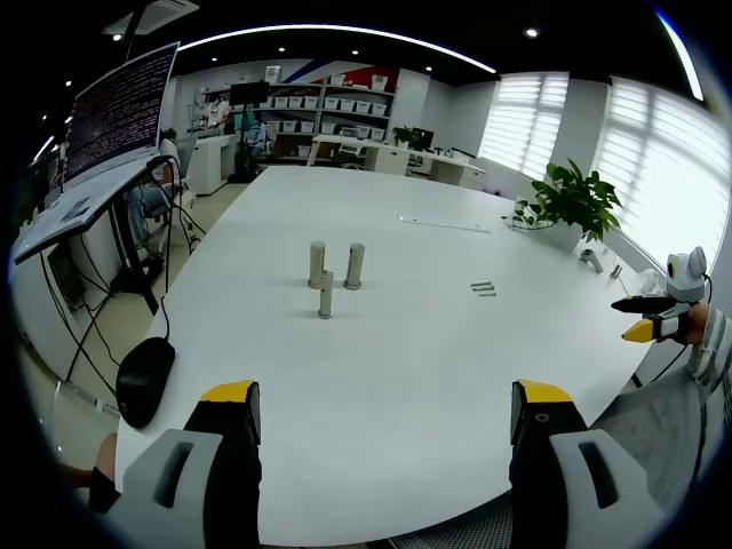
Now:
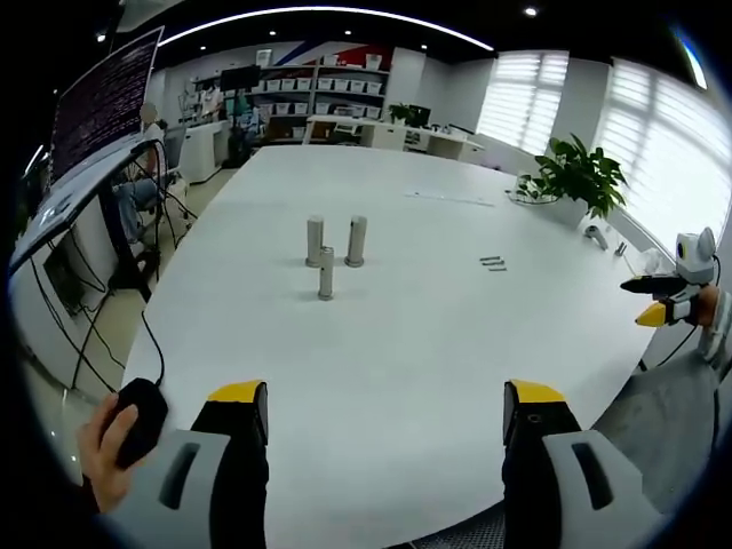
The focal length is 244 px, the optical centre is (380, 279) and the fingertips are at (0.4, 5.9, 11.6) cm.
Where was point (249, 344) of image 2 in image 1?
[251, 356]
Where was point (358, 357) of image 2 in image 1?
[352, 371]
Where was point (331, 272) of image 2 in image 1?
[330, 294]
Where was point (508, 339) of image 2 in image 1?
[497, 358]
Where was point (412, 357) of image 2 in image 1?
[403, 373]
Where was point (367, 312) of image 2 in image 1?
[363, 331]
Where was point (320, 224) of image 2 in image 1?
[322, 249]
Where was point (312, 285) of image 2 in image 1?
[313, 305]
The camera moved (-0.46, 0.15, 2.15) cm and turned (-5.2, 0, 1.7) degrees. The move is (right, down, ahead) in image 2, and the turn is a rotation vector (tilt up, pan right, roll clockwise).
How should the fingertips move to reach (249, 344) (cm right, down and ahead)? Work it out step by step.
In image 1: (251, 356)
Lens distortion: too large to triangulate
Estimated depth ≈ 20.0 cm
Right of the camera ≈ -12.4 cm
Down from the camera ≈ 6.1 cm
Offset = (right, down, depth) − fingertips = (-12.4, 6.1, 20.0) − (0.4, 5.9, 11.6) = (-12.8, 0.2, 8.4) cm
Between the fingers? no
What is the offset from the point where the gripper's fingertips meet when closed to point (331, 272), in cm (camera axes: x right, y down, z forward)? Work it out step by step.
In image 1: (330, 294)
Lens distortion: small
Corrected for the turn = (330, 294) rotated by (5.2, 0, -1.7) degrees = (330, 273)
Shift in x = 330 − 331 = -1 px, too small to triangulate
Estimated depth ≈ 24.6 cm
Right of the camera ≈ -5.1 cm
Down from the camera ≈ -0.7 cm
Offset = (right, down, depth) − fingertips = (-5.1, -0.7, 24.6) − (0.4, 5.9, 11.6) = (-5.5, -6.6, 13.0) cm
Between the fingers? no
